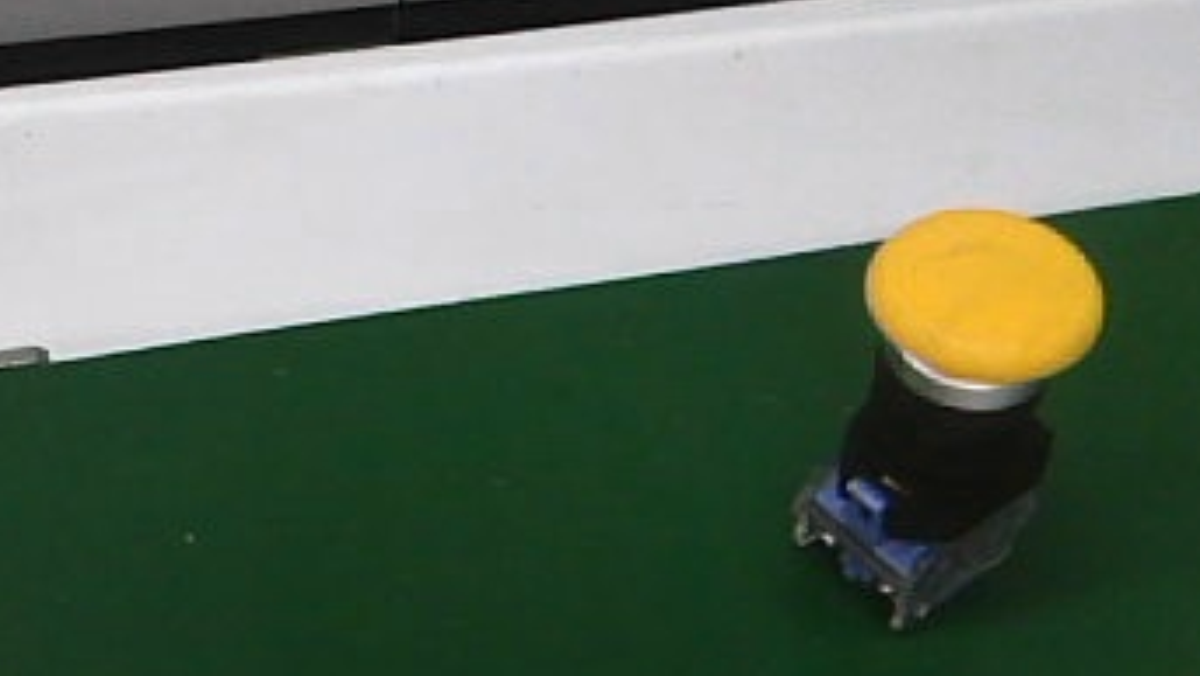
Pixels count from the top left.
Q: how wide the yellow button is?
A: The estimated width of the yellow button is 3.6 cm.
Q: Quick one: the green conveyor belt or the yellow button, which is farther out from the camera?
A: From the camera's viewpoint, the farther of the yellow button and the green conveyor belt is the green conveyor belt.
